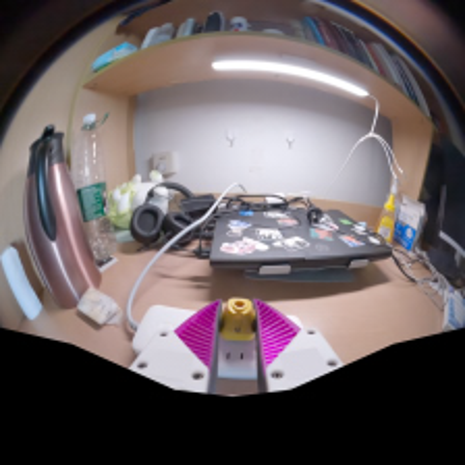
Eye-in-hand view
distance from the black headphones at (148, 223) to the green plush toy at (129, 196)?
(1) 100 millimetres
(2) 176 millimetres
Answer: 1
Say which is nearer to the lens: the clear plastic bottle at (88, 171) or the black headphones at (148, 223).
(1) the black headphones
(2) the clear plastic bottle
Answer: 2
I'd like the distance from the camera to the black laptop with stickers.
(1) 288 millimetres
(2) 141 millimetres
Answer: 1
